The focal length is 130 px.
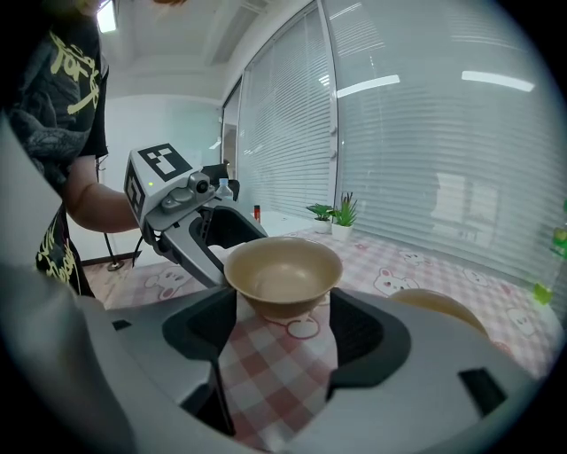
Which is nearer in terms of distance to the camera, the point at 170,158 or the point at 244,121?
the point at 170,158

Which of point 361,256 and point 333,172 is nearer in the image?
point 361,256

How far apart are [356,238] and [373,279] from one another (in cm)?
21.4

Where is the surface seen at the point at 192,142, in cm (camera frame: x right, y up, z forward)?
(-139.8, 125.5, 159.1)

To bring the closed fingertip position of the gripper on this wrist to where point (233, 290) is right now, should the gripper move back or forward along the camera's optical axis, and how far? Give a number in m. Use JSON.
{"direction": "back", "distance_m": 0.023}

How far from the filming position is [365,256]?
27.9 cm

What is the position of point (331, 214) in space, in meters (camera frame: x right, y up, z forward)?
(0.145, 0.034, 0.399)

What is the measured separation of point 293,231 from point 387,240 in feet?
1.023

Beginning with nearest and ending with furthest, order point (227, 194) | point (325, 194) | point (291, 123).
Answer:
point (227, 194), point (325, 194), point (291, 123)

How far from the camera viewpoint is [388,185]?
356mm

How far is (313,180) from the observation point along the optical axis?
0.578 m

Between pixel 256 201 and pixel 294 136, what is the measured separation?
569 mm

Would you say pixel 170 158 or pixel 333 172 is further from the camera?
pixel 333 172

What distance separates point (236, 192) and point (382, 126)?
0.890 m

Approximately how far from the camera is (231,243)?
0.215m

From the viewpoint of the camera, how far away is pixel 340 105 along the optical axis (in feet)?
1.308

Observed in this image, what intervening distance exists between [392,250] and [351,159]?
0.341 metres

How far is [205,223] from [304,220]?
46.4 centimetres

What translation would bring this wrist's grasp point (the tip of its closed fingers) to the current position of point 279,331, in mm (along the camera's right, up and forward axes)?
(1, -63, 17)

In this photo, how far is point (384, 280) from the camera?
194 millimetres

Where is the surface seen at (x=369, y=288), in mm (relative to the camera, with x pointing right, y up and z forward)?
(136, -102, 181)

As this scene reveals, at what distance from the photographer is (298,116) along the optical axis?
574 mm

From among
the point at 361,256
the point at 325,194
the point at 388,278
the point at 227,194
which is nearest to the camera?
the point at 388,278

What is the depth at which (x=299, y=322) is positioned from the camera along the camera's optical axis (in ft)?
0.443

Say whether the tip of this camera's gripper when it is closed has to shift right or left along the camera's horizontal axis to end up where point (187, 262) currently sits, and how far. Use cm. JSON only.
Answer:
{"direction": "left", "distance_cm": 8.9}

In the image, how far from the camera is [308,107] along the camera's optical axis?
512mm

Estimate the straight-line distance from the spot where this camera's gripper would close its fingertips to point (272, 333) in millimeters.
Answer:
66
